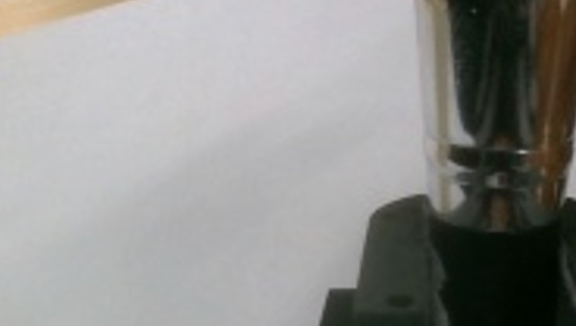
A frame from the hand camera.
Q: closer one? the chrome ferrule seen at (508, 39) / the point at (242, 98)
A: chrome ferrule seen at (508, 39)
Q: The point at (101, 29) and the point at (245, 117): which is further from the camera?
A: point at (101, 29)
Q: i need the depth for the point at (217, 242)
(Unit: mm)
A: 289
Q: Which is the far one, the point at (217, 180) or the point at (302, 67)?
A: point at (302, 67)
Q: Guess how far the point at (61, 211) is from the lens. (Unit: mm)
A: 305
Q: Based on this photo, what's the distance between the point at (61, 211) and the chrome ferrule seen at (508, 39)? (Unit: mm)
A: 269
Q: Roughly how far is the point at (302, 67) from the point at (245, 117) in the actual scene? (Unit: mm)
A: 69
